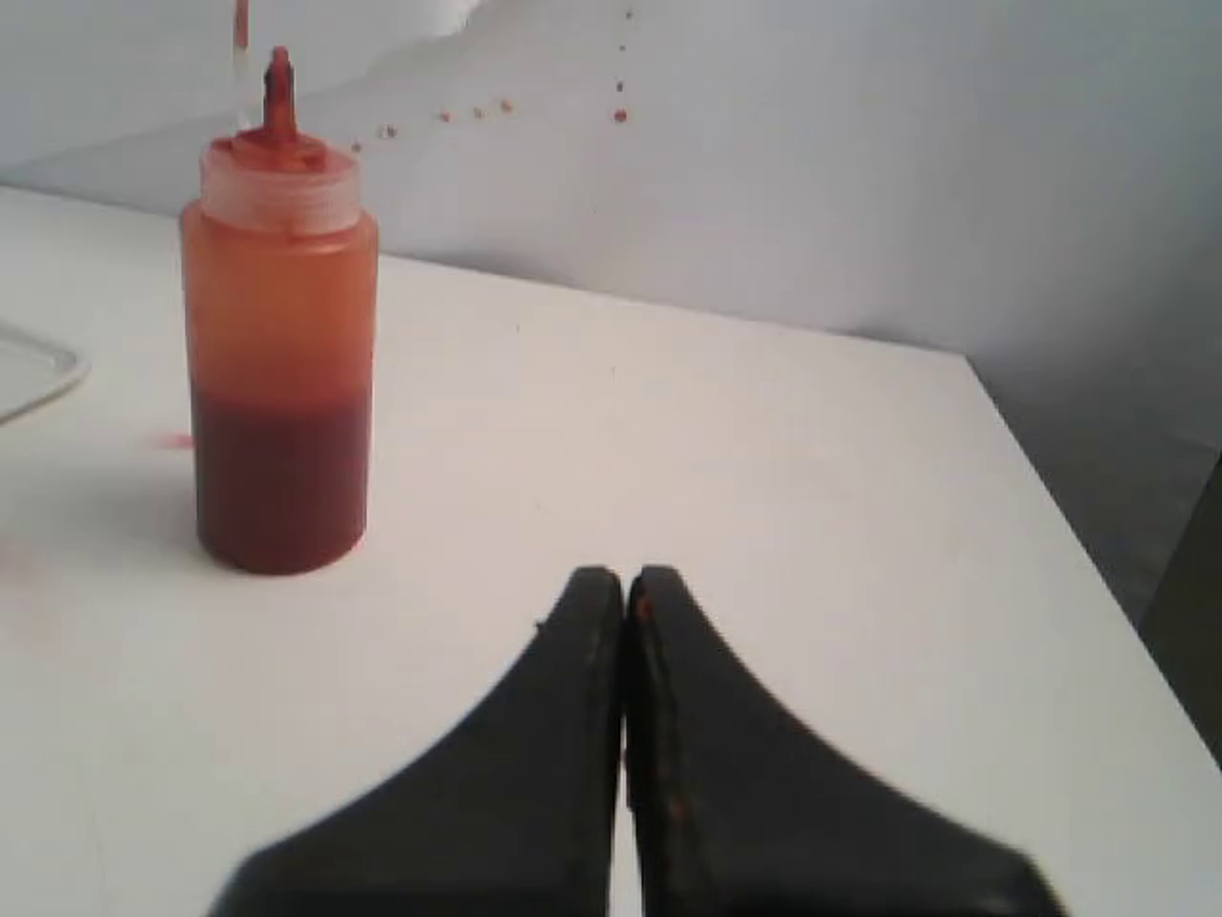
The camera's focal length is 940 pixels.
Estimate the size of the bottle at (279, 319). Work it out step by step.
True size ≈ 20.3 cm
Opposite edges: (279, 48), (279, 574)
Size in pixels = 574 - 48 = 526 px
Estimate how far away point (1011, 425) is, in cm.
76.5
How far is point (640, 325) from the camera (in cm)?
69.0
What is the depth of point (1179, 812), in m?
0.363
